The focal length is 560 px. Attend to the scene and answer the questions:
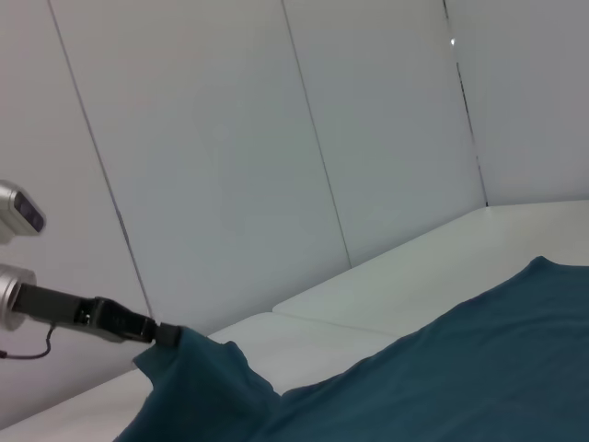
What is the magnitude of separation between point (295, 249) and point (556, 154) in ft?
1.87

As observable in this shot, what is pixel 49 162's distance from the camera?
873 mm

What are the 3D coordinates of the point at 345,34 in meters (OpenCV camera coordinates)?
(0.094, -0.391, 1.154)

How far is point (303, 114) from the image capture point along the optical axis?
1105 mm

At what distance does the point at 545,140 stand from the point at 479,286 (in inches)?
21.16

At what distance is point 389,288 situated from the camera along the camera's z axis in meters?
0.90

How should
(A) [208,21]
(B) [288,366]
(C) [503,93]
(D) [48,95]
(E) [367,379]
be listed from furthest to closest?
(C) [503,93], (A) [208,21], (D) [48,95], (B) [288,366], (E) [367,379]

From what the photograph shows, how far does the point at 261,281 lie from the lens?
3.481 feet

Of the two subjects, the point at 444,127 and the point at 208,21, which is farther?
the point at 444,127

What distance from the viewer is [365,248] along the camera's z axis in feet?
3.89

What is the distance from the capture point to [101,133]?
914 mm

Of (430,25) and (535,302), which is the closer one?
(535,302)

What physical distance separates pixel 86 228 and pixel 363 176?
22.23 inches

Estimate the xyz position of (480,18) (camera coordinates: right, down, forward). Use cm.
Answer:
(39.3, -44.6, 122.2)

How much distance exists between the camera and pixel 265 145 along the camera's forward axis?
1.06 metres

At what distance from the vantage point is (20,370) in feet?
2.77

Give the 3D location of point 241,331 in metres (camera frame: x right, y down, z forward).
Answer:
(-0.095, 0.175, 0.912)

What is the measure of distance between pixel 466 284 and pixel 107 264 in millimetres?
567

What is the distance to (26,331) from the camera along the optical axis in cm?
85.4

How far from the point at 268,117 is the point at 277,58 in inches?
4.56

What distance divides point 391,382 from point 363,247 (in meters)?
0.63

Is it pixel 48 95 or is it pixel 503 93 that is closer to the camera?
pixel 48 95

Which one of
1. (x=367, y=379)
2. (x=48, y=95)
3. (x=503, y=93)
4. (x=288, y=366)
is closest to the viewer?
(x=367, y=379)
